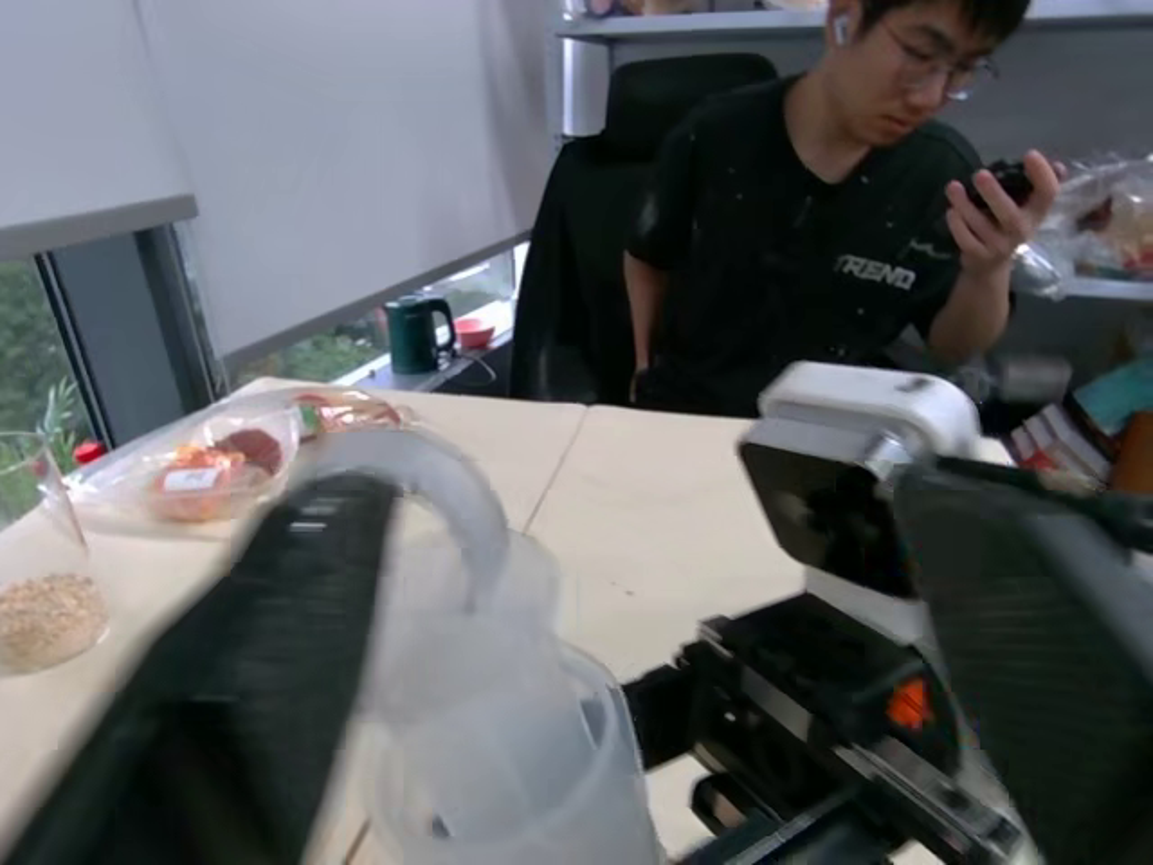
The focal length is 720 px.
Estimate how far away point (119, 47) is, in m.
0.790
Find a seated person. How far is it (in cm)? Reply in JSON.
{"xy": [849, 217], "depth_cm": 88.2}
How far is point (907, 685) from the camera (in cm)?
15.3
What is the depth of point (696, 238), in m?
0.938
